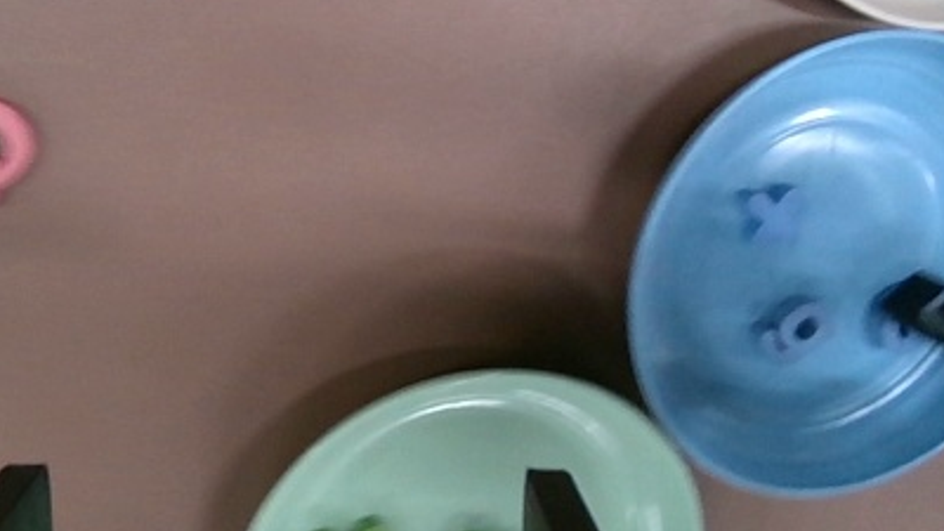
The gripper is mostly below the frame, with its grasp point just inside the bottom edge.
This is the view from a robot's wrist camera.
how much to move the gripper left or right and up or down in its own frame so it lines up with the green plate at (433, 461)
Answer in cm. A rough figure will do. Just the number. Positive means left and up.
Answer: [-5, -7]
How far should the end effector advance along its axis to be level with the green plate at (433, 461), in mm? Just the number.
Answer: 207
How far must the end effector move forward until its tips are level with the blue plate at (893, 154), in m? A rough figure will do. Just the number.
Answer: 0.22
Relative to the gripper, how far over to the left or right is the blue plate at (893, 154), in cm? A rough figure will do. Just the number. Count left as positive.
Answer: -24
